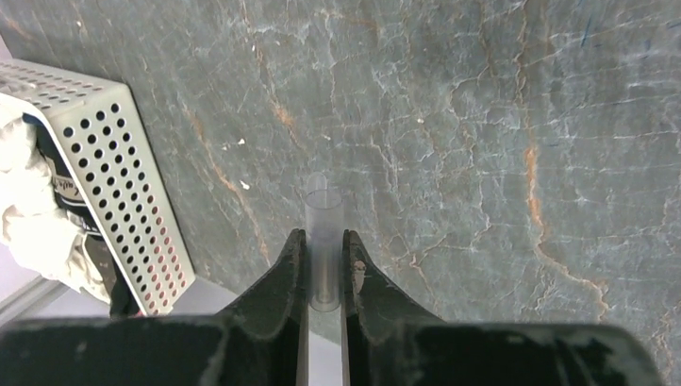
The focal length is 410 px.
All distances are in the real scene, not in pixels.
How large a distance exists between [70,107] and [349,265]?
318 millimetres

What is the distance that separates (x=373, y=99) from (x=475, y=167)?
0.075m

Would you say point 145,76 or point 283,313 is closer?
point 283,313

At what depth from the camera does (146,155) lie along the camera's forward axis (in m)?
0.401

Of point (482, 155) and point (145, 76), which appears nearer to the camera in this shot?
point (482, 155)

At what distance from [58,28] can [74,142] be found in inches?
5.06

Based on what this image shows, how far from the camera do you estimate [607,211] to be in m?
0.225

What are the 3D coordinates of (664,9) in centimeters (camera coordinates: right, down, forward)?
(13.2, -7.5, 16.6)

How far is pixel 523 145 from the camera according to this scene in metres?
0.226

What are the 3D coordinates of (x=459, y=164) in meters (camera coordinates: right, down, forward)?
(0.073, -0.017, 0.252)

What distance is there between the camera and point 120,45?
0.342 meters

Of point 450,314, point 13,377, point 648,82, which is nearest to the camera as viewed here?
point 13,377

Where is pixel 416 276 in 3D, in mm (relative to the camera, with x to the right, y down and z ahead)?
(60, 67, 327)

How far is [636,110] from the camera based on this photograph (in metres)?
0.191

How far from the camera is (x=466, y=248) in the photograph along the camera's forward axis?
11.29 inches

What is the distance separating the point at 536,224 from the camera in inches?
9.84

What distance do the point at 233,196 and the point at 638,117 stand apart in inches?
12.28

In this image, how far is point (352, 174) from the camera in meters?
0.298

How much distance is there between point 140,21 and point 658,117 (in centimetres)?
34.5

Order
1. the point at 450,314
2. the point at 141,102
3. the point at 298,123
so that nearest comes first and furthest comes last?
the point at 298,123, the point at 450,314, the point at 141,102

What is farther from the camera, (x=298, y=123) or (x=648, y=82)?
(x=298, y=123)

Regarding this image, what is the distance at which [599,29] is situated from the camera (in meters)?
0.180

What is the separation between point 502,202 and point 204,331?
24.5cm
